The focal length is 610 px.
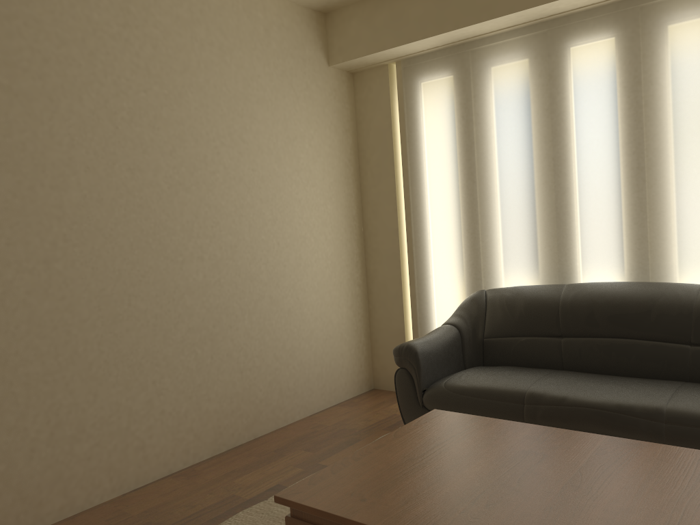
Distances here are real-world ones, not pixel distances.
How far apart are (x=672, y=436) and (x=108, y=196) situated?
2992 millimetres

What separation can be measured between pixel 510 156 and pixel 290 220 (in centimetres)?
159

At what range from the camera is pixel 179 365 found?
3570mm

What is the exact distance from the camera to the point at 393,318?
4.87 m

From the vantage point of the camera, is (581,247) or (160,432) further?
(581,247)

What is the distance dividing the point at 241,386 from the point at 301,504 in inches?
81.7

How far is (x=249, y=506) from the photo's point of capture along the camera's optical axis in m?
3.02

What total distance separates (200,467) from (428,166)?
2.60 meters

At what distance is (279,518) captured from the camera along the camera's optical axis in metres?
2.87

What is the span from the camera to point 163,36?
352 cm

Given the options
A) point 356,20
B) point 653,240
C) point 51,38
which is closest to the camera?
point 51,38

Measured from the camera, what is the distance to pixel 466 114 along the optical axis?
4.30m

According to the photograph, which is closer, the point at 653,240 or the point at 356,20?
the point at 653,240

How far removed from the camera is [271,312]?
4.15 m

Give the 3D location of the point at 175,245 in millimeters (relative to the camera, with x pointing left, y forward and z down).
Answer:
(1026, 3563, -102)

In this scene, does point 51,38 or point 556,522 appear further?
point 51,38

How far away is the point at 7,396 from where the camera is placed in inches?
111

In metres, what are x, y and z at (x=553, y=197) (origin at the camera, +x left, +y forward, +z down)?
(-1.33, 3.97, -0.43)

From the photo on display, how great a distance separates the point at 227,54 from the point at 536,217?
2.29 m

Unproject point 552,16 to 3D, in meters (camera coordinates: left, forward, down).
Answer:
(-1.28, 3.83, -1.55)

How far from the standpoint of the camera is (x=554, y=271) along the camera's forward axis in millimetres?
4004

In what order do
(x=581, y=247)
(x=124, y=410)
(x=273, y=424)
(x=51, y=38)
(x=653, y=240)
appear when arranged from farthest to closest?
(x=273, y=424) → (x=581, y=247) → (x=653, y=240) → (x=124, y=410) → (x=51, y=38)

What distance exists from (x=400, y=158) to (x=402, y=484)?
10.5ft
